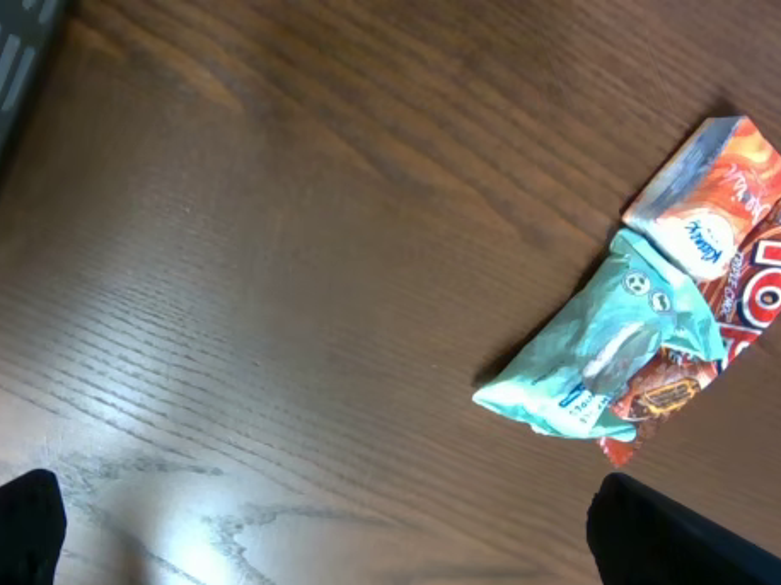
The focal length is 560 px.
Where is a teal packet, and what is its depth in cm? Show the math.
Position in the image: (599, 348)
Edges: (547, 434), (687, 275)
Apparent span = √((687 − 547)² + (434 − 275)²) = 212 px
Physical span ≈ 11.1 cm
Depth = focal length × physical span ÷ apparent span = 560 × 11.1 ÷ 212 = 29.3 cm
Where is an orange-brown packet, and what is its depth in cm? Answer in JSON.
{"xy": [746, 215], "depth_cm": 28.1}
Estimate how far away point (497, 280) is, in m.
0.31
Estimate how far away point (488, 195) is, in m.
0.30
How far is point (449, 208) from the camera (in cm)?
29.6
